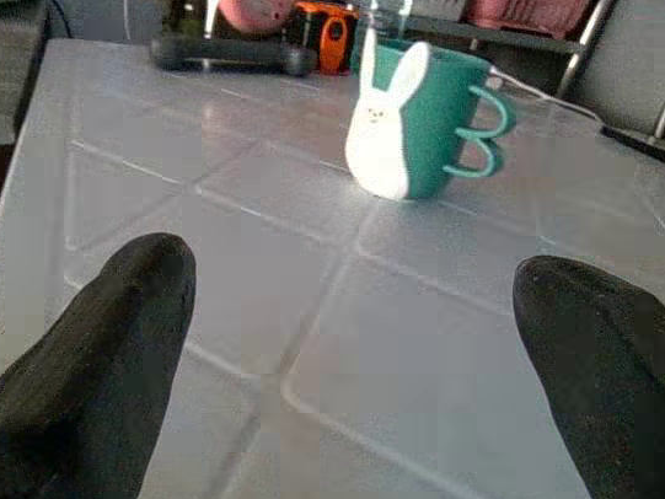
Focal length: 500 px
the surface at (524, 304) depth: 10.0cm
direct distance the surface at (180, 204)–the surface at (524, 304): 21.6cm
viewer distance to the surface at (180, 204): 27.5cm
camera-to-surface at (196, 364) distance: 17.5cm
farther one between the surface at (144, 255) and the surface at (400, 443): the surface at (400, 443)
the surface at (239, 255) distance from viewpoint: 24.2cm
